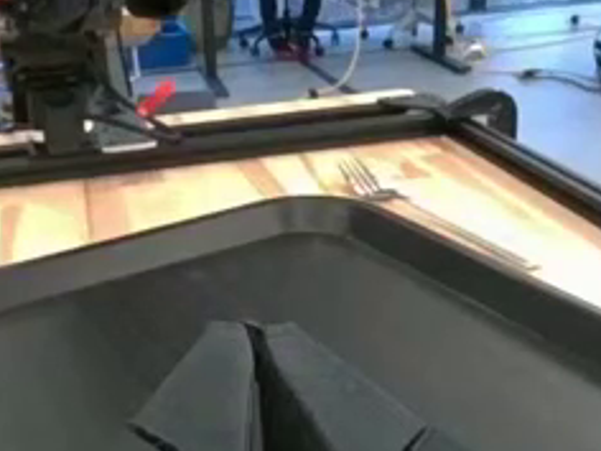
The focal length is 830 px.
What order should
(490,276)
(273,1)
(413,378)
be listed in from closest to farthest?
(413,378)
(490,276)
(273,1)

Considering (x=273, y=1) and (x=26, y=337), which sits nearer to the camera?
(x=26, y=337)

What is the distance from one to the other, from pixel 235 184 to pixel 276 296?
0.210 meters

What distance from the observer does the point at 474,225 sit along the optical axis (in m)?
0.615

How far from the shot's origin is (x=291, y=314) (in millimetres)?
498

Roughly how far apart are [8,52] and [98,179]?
0.134 m

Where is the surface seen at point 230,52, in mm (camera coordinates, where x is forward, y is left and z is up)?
(4651, 403, 975)

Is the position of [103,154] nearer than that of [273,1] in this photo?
Yes

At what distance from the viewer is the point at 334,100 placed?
0.898 m

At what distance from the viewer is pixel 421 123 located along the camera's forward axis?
0.812 meters

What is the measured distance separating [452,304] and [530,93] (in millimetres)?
3707

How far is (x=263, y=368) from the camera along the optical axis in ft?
0.303

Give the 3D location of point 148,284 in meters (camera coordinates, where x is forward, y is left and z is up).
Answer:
(0.536, 0.100, -0.038)

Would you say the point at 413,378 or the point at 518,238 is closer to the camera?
the point at 413,378

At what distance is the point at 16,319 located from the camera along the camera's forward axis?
1.616 feet

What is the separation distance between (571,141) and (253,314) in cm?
306.9

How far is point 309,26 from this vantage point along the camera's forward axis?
177.97 inches

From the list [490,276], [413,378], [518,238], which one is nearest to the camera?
[413,378]

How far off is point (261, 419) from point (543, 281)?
0.425m

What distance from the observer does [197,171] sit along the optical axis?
0.740 meters

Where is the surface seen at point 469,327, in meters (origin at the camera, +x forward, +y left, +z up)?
(0.480, -0.093, -0.057)

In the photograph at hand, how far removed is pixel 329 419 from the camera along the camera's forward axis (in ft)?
0.255

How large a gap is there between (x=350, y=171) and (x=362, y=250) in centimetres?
16.3
